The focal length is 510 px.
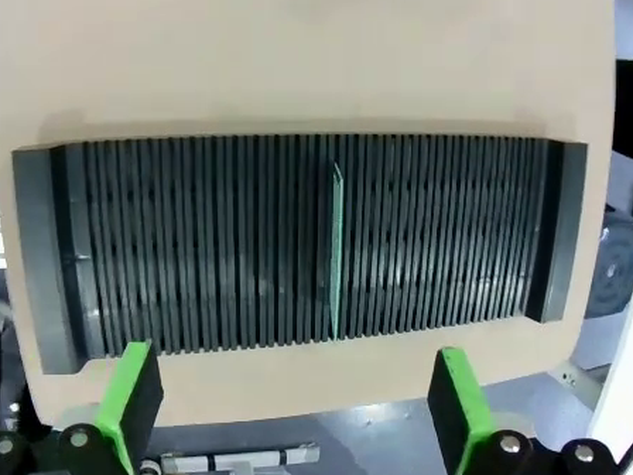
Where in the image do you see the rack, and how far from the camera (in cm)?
[188, 243], 37.6 cm

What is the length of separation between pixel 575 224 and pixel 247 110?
1.049ft

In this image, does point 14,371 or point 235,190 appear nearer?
point 235,190

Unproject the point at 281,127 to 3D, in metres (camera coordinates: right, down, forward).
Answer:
(-0.027, -0.086, 0.393)

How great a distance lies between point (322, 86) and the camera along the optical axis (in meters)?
0.39

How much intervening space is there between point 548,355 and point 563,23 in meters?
0.37

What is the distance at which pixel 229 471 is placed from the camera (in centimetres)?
157.9

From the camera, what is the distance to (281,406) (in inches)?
18.30

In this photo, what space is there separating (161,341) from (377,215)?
0.675 ft

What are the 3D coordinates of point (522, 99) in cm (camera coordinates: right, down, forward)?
(19.7, -12.8, 44.1)

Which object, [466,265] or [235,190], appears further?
[466,265]

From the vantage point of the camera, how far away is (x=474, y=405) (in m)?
0.11

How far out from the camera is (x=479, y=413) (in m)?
0.10

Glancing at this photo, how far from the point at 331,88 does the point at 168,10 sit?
0.468ft

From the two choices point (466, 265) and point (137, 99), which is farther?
point (466, 265)

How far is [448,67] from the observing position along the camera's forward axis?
1.359 feet

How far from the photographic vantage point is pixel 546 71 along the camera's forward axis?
44.0 centimetres

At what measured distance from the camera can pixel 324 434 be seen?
1626 mm
